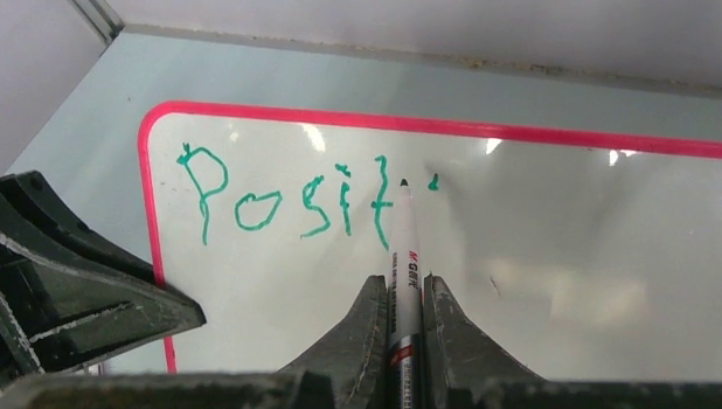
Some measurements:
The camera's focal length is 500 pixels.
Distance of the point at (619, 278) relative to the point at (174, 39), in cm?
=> 67.8 cm
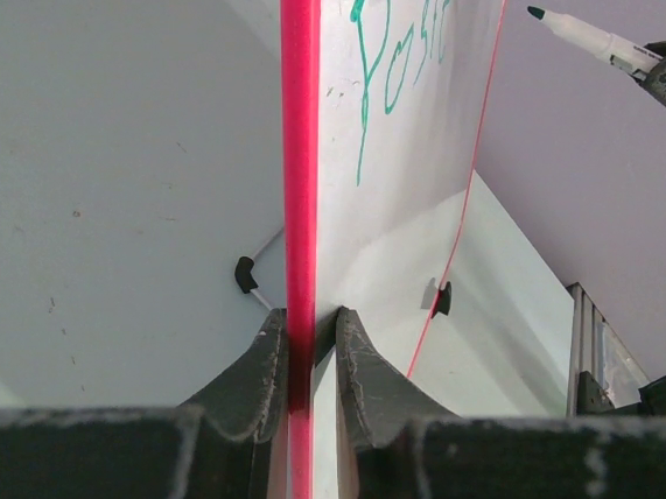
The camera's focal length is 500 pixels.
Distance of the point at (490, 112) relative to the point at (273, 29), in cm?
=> 38.5 cm
